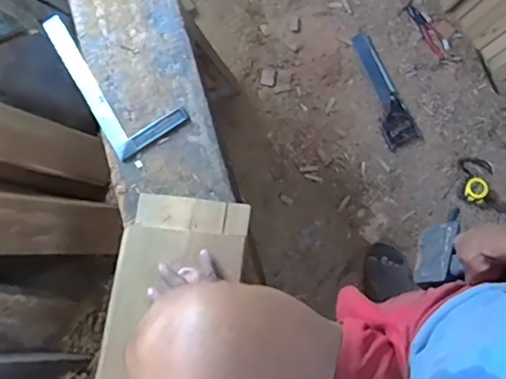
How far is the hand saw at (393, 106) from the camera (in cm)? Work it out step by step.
Opposite edges: (354, 36), (407, 144)
Physical span parallel to the image plane ~ 34.6 cm
Span in pixels = sqrt((407 - 354)**2 + (144 - 36)**2) = 120 px
Focal length ~ 530 px
Distance = focal length * physical span / span in pixels = 530 * 34.6 / 120 = 152.8 cm
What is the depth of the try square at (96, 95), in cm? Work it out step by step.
Opposite edges: (54, 14), (144, 148)
Physical span parallel to the image plane ~ 27.8 cm
Span in pixels = sqrt((144 - 54)**2 + (148 - 14)**2) = 161 px
Distance = focal length * physical span / span in pixels = 530 * 27.8 / 161 = 91.5 cm
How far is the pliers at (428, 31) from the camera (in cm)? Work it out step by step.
Opposite edges: (408, 3), (446, 57)
Physical span parallel to the image plane ~ 19.8 cm
Span in pixels = sqrt((446 - 408)**2 + (57 - 3)**2) = 66 px
Distance = focal length * physical span / span in pixels = 530 * 19.8 / 66 = 159.0 cm
